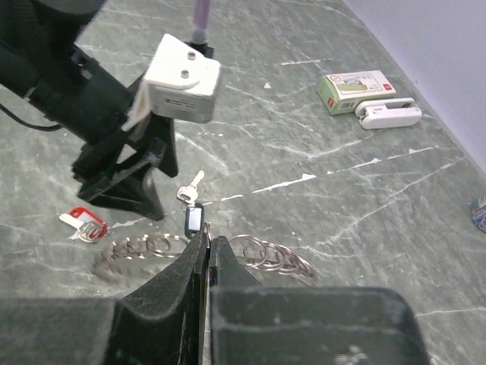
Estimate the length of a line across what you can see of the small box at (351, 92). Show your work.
Real size ≈ 12.0 cm
Endpoints: (320, 95), (394, 89)
Apparent size = √((394 - 320)² + (95 - 89)²) = 74 px
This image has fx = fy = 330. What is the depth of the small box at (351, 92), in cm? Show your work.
Distance = focal length × real size / apparent size = 330 × 12.0 / 74 = 53.5 cm
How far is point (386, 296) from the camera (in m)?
0.035
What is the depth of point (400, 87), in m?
0.595
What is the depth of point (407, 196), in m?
0.476
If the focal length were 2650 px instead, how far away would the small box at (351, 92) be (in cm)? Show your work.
Distance = focal length × real size / apparent size = 2650 × 12.0 / 74 = 429.7 cm
